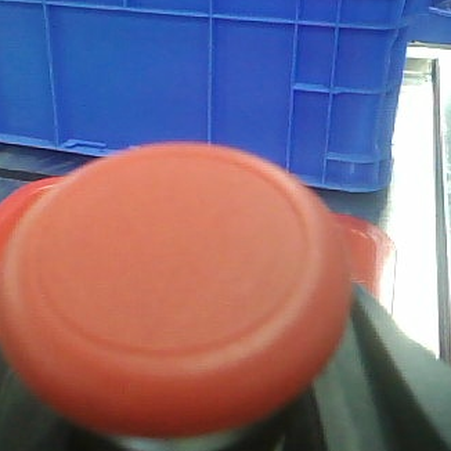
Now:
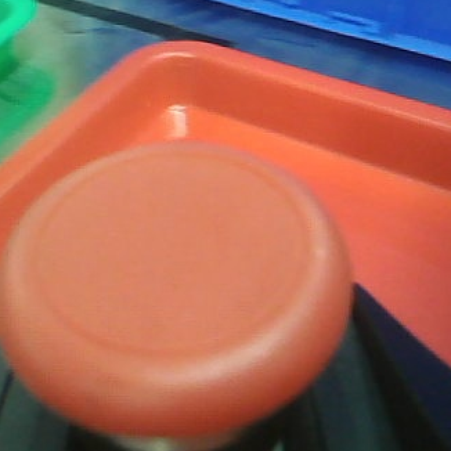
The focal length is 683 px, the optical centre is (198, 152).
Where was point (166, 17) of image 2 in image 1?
[38, 169]
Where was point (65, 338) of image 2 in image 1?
moved
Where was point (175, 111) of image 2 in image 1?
hidden
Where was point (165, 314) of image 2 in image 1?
moved
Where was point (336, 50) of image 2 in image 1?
hidden
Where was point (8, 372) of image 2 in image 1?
on the gripper
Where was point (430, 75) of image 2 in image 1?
hidden
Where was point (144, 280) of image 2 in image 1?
moved
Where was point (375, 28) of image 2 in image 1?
hidden
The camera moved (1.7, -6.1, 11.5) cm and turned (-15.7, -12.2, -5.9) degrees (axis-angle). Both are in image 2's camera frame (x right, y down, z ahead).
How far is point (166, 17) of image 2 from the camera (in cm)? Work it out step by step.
Same point in image 1: (38, 169)
Lens distortion: small
Corrected for the turn = (38, 169) rotated by (15.7, 12.2, 5.9) degrees = (193, -29)
Shift in y = -29 - 17 = -46 px
Pixels from centre = -29 - 152 = -181 px
Depth = (focal length × move down - pixels from centre × move ahead) / shift = (683 × (-6.1) - (-181) × 11.5) / (-46) = (-4166.3 - (-2081.5)) / (-46) = -2084.8 / (-46) = 45.3 cm
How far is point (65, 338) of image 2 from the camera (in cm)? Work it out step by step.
Same point in image 1: it moved, so can't triangulate
Estimated depth ≈ 7.0 cm
